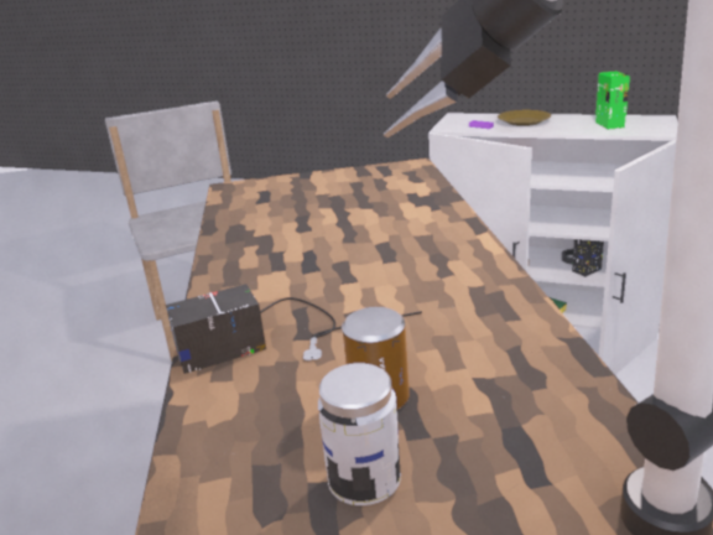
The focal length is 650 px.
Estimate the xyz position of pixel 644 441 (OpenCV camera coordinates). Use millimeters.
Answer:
(246, 148, 550)

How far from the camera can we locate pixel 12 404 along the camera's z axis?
2.310m

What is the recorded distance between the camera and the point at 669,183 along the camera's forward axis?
2.020 m

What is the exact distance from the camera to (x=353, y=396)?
61.1 cm

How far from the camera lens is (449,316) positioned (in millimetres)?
964

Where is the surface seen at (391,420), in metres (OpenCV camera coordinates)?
(0.034, 0.146, 0.625)

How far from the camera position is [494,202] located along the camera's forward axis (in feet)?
7.203

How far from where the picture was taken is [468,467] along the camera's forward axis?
0.688 metres

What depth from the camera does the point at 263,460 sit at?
0.727 metres

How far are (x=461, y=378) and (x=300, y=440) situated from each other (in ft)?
0.718

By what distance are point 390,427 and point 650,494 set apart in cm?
24.0

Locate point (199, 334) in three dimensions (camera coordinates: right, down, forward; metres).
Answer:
(-0.208, 0.090, 0.875)

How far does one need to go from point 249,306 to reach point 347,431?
327 millimetres

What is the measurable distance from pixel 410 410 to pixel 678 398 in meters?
0.332

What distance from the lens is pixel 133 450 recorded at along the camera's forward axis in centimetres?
203.9

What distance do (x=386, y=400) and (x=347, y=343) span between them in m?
0.144

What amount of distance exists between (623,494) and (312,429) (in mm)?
342

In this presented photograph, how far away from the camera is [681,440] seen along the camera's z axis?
0.516 meters
